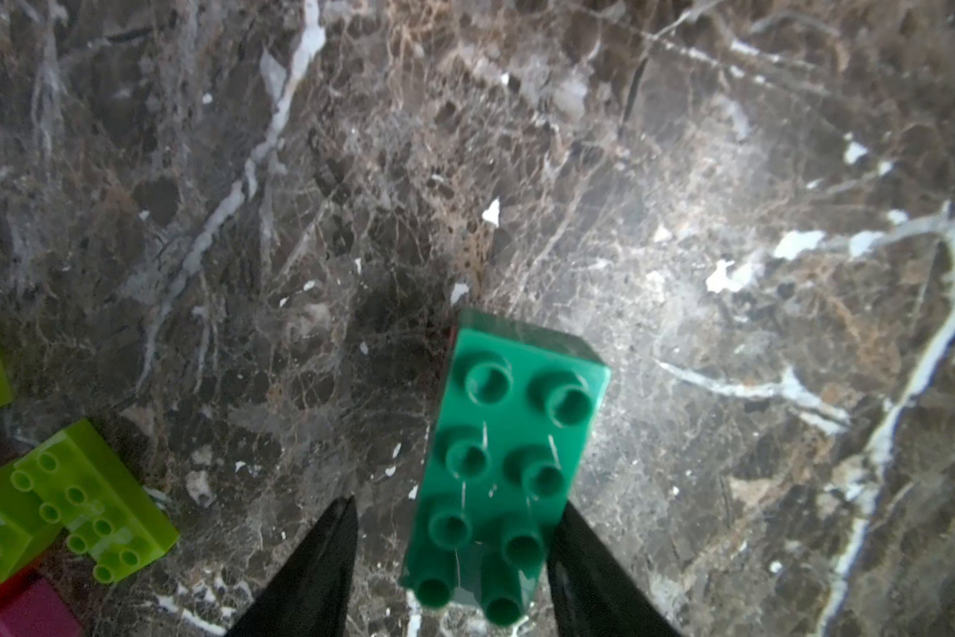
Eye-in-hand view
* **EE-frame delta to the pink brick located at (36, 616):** 189 millimeters to the left, 106 millimeters down and 25 millimeters forward
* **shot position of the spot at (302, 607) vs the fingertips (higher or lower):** lower
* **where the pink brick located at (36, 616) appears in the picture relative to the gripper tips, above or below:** below
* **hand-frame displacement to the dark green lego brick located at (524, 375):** 16 millimeters to the right, 45 millimeters up and 4 millimeters back
